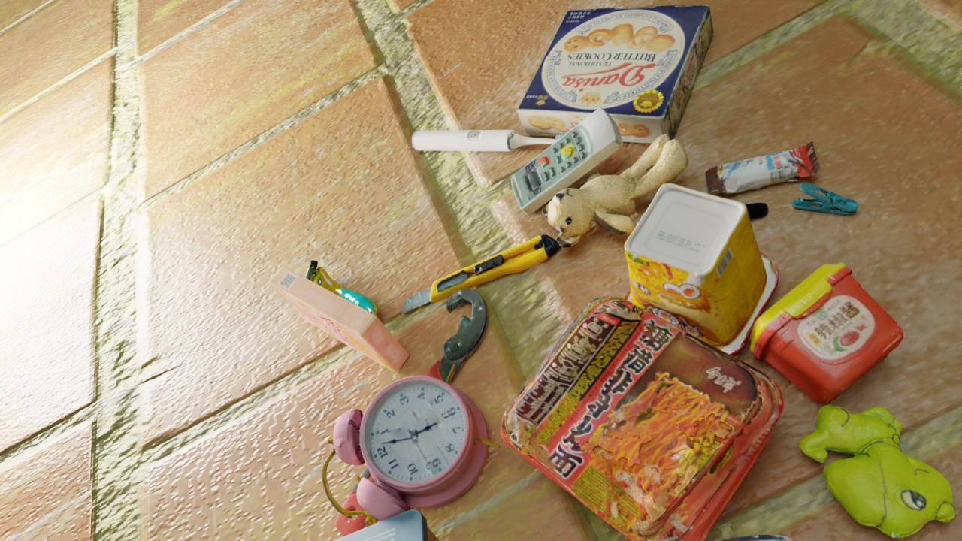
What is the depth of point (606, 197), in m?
0.677
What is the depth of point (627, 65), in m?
0.794
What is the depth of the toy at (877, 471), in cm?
50.7
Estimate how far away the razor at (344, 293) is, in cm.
79.8
